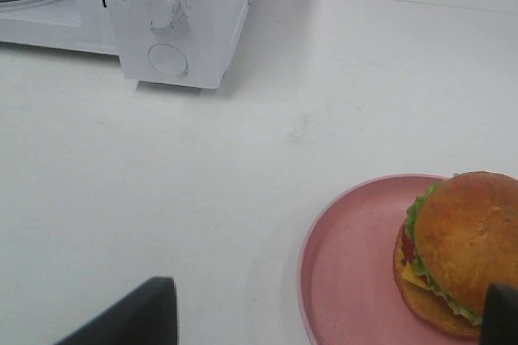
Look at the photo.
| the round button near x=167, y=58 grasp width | 0.035m |
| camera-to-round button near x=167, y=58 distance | 0.494m |
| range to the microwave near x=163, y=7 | 0.439m |
